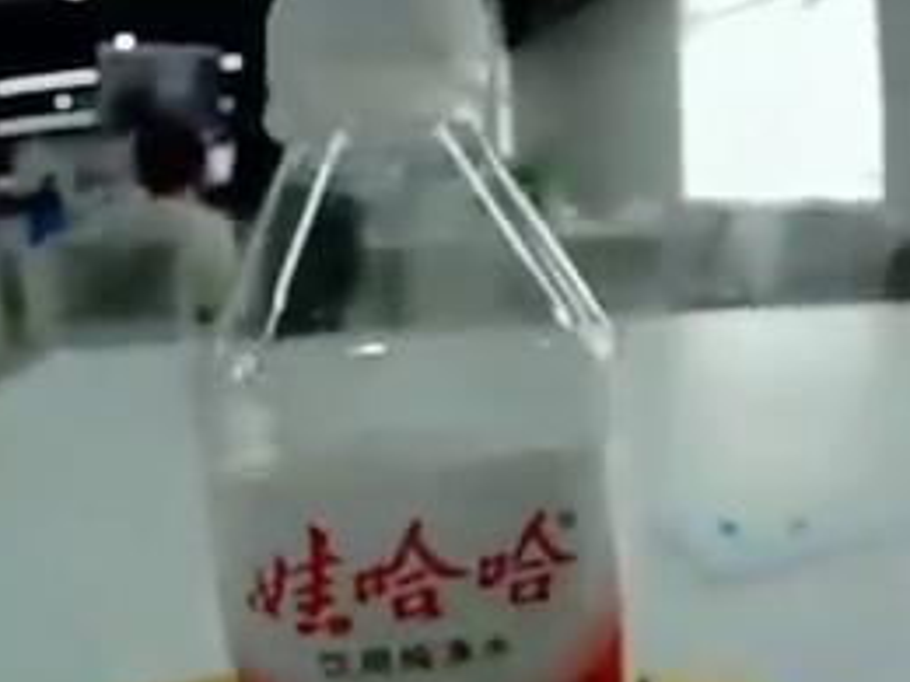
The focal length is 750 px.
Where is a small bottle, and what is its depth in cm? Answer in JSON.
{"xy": [404, 396], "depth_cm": 7.9}
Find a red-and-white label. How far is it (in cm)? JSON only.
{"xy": [421, 617], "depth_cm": 7.5}
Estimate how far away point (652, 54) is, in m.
4.425
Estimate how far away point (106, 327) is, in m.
2.109
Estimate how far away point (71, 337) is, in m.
2.126
